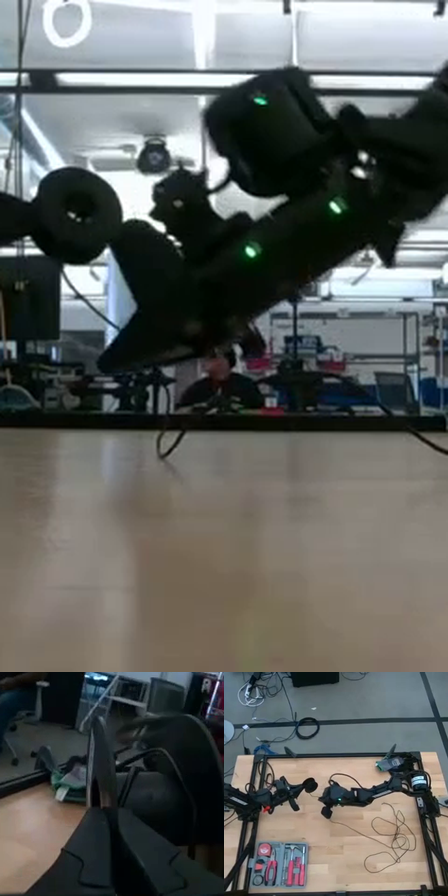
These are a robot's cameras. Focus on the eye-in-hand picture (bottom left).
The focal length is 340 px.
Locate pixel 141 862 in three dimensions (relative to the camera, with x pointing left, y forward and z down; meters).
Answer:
(-0.006, 0.074, 0.016)

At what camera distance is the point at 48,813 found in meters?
0.508

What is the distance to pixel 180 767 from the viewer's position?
0.519 ft

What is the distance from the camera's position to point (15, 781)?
552mm

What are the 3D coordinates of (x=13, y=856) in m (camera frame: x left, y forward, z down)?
(0.112, 0.383, 0.081)

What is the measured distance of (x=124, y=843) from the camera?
81mm

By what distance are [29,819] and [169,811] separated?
36.1cm

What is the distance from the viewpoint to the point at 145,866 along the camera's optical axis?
0.072 meters

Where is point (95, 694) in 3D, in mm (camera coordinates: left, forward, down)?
(243, 4999, -1315)

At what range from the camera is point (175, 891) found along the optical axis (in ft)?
0.202

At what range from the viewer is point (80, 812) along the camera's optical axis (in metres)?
0.541

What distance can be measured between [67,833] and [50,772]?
0.205m

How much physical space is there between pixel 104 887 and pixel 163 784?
0.316 ft

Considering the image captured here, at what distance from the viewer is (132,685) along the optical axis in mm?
4858

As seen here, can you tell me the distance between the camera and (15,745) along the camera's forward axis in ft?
11.434
